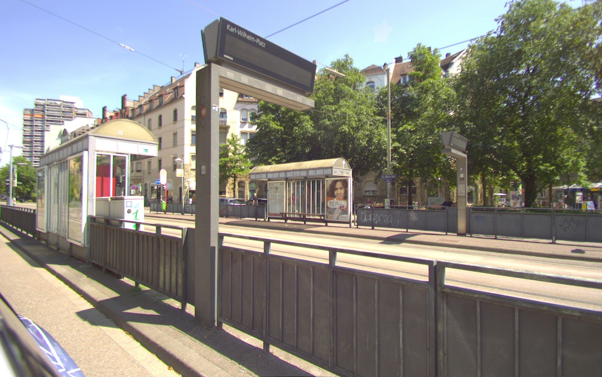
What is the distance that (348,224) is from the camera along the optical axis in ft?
44.1

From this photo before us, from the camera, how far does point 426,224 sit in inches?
443

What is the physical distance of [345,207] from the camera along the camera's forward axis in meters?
13.4

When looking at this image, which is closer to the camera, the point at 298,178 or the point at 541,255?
the point at 541,255

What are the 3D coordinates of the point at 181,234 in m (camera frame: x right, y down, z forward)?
(-4.62, 1.84, 12.58)

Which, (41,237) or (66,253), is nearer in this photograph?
(66,253)

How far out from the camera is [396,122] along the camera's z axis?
1018 inches

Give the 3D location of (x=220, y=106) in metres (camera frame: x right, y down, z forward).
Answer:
(-0.77, -0.81, 3.22)

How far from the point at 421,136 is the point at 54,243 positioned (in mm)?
17692

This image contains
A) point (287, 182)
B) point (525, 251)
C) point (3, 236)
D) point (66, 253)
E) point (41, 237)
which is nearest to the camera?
point (66, 253)

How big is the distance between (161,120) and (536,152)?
1865 inches

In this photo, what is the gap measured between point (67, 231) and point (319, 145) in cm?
2190

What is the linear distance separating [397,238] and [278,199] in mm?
7602

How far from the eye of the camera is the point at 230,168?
45.5 meters

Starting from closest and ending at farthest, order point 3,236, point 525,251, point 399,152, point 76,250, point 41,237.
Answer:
point 76,250 → point 525,251 → point 41,237 → point 3,236 → point 399,152

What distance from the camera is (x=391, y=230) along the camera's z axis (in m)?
12.4

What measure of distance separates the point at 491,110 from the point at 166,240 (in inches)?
809

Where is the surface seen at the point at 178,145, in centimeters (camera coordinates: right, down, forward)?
(-1695, -579, 4498)

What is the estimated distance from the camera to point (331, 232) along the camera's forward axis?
38.6 ft

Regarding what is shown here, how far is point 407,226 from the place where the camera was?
462 inches

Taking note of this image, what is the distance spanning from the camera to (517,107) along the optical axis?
16864mm

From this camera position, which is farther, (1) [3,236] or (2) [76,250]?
(1) [3,236]

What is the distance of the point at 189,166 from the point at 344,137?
93.0 feet
